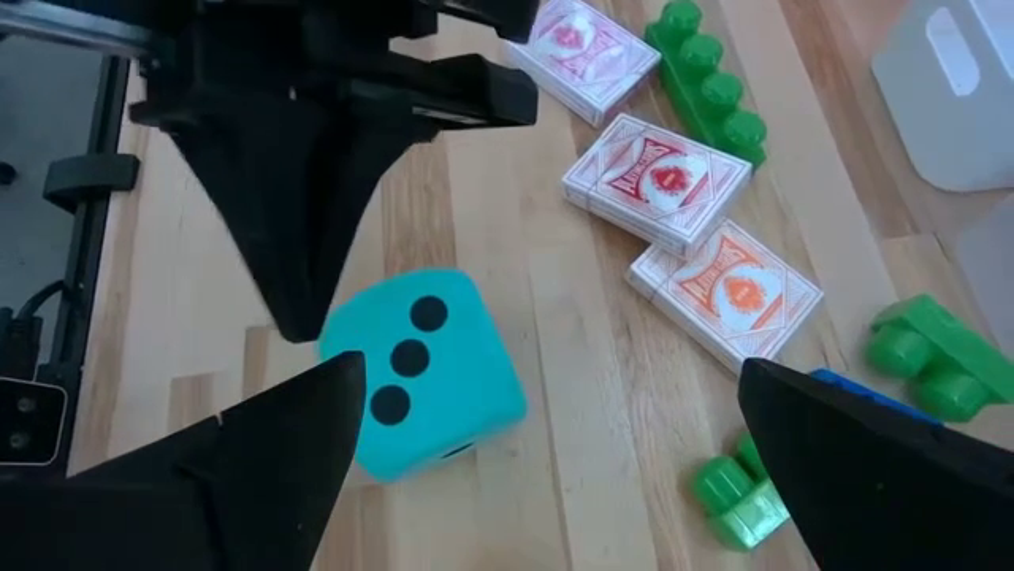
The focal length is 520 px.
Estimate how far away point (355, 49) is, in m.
0.144
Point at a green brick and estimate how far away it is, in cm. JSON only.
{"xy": [702, 88], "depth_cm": 33.0}
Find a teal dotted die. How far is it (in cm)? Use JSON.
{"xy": [446, 394], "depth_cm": 22.1}
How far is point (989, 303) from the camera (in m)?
0.304
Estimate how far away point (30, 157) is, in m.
0.364
